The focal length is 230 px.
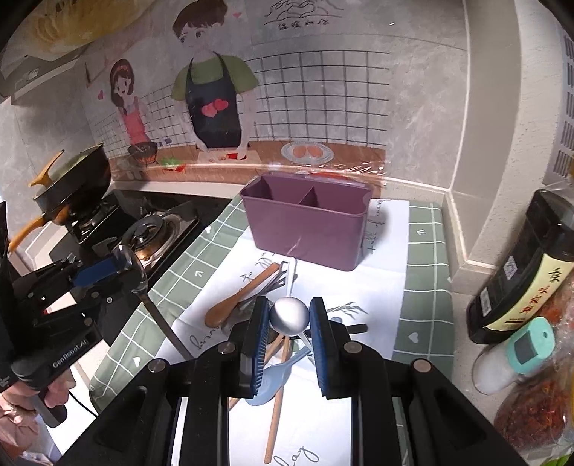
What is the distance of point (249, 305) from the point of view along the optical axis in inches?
12.70

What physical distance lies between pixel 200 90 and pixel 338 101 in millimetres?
333

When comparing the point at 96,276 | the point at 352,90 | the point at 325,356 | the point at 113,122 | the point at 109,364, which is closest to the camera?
the point at 325,356

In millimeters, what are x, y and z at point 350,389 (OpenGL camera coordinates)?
(20, -49, -59)

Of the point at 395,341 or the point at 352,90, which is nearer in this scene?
the point at 395,341

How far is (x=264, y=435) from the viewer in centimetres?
18.2

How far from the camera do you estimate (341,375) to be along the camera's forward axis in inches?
2.44

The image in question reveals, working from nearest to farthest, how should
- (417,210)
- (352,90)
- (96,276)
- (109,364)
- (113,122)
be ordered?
(96,276), (109,364), (352,90), (417,210), (113,122)

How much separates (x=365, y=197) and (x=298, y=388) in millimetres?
264

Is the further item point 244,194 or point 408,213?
point 408,213

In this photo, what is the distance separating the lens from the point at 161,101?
0.520 m

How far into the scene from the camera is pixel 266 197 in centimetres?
40.1

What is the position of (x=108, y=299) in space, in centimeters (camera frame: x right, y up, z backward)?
(-14.0, -5.0, -13.6)

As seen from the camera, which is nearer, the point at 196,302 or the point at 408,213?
the point at 196,302

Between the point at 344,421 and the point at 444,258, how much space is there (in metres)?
0.277

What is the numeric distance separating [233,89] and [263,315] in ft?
1.657

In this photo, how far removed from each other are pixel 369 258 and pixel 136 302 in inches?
16.41

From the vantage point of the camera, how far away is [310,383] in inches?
9.00

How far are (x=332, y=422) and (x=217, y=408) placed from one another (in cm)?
22.6

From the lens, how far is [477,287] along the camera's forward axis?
0.256 m

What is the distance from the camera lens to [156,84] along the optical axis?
48.3cm

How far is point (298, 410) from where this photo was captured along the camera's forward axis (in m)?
0.203

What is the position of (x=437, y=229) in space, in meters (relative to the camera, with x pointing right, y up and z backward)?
(0.270, 0.009, -0.353)
